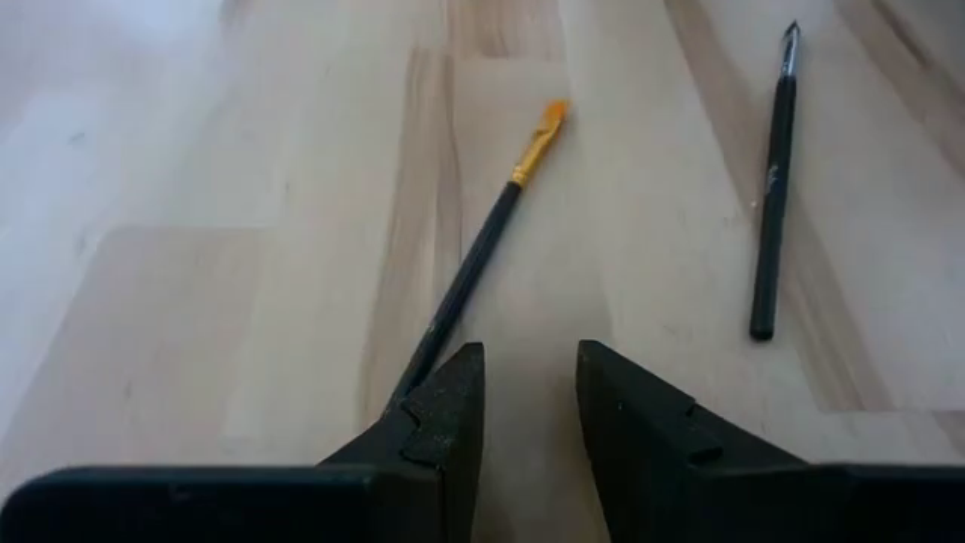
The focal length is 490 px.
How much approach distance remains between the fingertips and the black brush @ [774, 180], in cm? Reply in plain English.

In the pointing direction, the distance still to close between the jaws and the black brush @ [774, 180] is 4.8 cm.

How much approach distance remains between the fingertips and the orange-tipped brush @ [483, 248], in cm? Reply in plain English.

In the pointing direction, the distance still to close between the jaws and the orange-tipped brush @ [483, 248] is 2.7 cm.

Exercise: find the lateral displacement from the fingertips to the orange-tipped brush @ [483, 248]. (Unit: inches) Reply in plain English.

To be in line with the orange-tipped brush @ [483, 248], the fingertips should slide 0.4 in left.

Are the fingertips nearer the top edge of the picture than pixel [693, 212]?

No.

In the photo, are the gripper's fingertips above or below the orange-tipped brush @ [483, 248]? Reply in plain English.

The gripper's fingertips appear below the orange-tipped brush @ [483, 248] in the photo.

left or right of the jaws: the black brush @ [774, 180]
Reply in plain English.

To bring the tool in line with the black brush @ [774, 180], nudge it right.

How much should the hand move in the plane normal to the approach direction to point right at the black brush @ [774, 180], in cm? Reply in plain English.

Aligning the claw with the black brush @ [774, 180] in the end effector's frame takes 7.5 cm right and 3.3 cm up.

